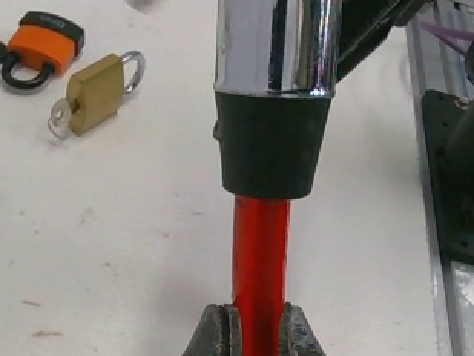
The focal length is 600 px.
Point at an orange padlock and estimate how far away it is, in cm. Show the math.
Pixel: (45, 43)
Edges: (11, 39), (66, 66)
Size in the image = sqrt((66 - 11)^2 + (66 - 39)^2) = 61 px
Real size: about 4.2 cm
Depth = focal length * real size / size in the image = 600 * 4.2 / 61 = 41.3 cm
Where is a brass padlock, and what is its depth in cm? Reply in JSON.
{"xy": [97, 92], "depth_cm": 40.2}
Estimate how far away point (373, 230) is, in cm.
43.3
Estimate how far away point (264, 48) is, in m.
0.113
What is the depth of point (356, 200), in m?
0.449
